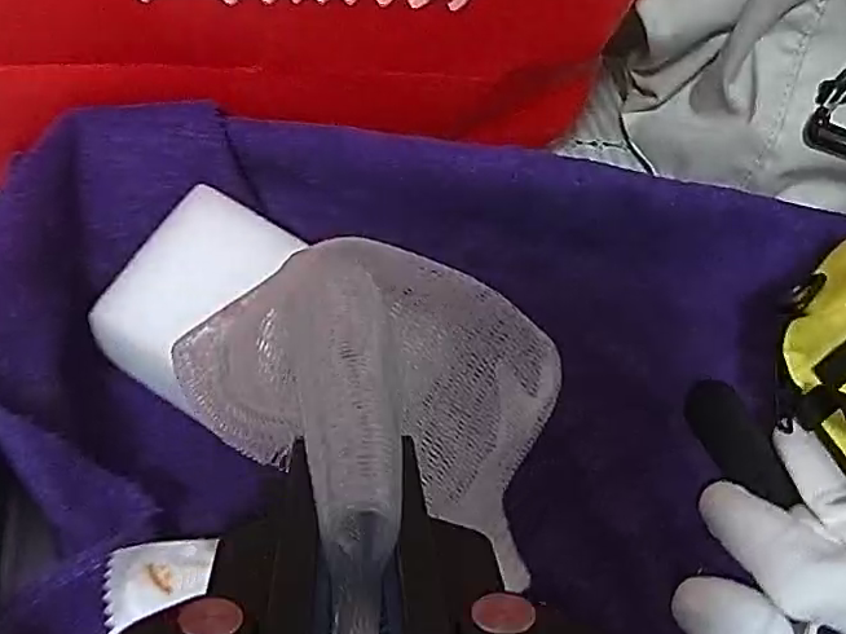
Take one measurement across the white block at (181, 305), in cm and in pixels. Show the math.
Real span ≈ 5.4 cm
Edge pixels: (135, 379), (244, 206)
Span in the image = √((244 - 135)² + (379 - 206)²) = 204 px
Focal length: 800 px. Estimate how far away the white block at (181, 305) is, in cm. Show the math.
Depth = focal length × real span / span in the image = 800 × 5.4 / 204 = 21.2 cm
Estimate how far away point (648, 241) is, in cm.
27.3
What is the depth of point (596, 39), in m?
0.25
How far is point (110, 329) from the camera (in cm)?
19.3
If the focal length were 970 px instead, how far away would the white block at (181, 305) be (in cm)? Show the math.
Depth = focal length × real span / span in the image = 970 × 5.4 / 204 = 25.7 cm
